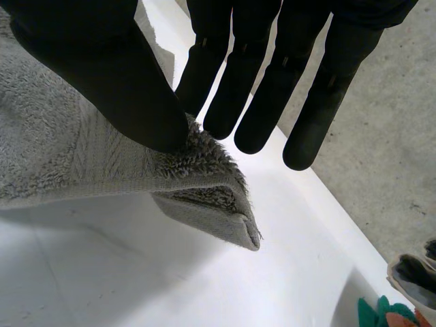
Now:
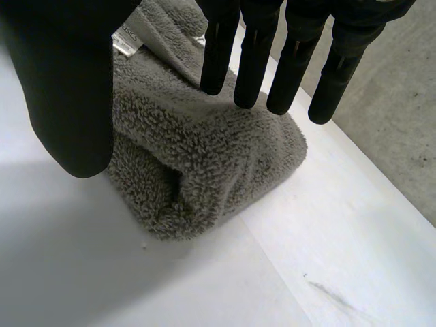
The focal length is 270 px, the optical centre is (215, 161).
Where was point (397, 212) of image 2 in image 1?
[290, 181]
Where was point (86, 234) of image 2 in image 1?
out of view
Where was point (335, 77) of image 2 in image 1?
moved
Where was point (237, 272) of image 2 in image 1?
out of view
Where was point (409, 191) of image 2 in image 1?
[318, 166]
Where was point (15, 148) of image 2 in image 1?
out of view
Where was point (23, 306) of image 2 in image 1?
out of view
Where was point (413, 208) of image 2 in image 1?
[318, 181]
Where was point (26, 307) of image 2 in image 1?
out of view
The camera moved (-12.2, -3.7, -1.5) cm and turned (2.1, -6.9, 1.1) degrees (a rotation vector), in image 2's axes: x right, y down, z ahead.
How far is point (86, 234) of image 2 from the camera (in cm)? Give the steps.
Same point in image 1: out of view, so can't triangulate
Depth ≈ 11.4 cm
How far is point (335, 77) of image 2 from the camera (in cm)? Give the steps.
Same point in image 1: it moved, so can't triangulate
Depth ≈ 12.5 cm
